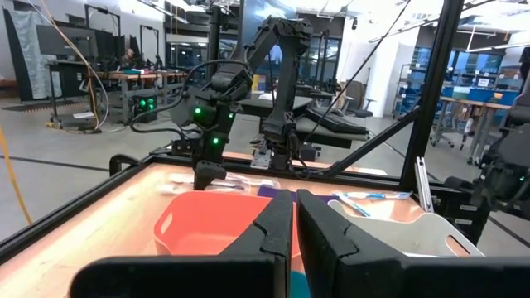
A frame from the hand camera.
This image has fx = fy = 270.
Side offset from my fingertips to the orange tray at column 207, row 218? Measure in meters. Format: JSON Positive means right. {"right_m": -0.109}
Along the gripper's forward direction, how far do the fingertips have left to the orange tray? Measure in meters. Format: JSON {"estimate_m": 0.279}
